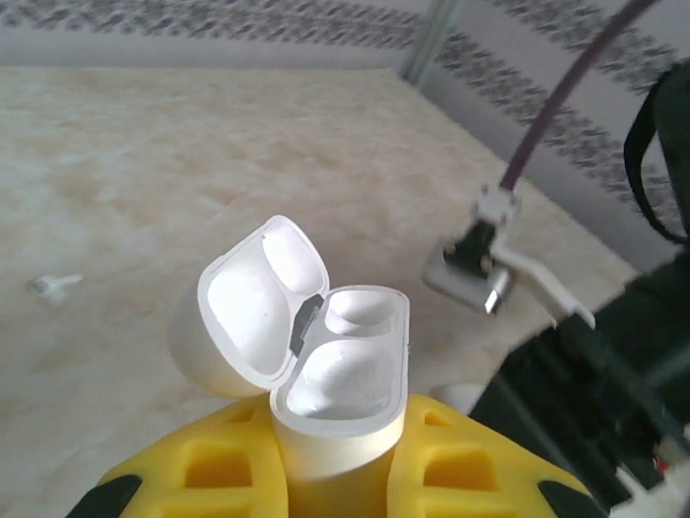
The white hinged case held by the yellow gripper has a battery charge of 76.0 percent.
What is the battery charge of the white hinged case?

76.0 percent

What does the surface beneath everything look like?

It is a beige, mottled surface that looks like marble or stone.

Tell me how far into the scene the surface at (383, 516) sits, measured from the camera. (Unit: meters) Return JSON.

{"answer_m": 0.075}

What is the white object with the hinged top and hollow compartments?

It looks like an open, empty earbud charging case.

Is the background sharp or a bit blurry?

A bit blurry

Checking: how far is the lid at (257, 306) from my camera right now (meters)? Return JSON.

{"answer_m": 0.084}

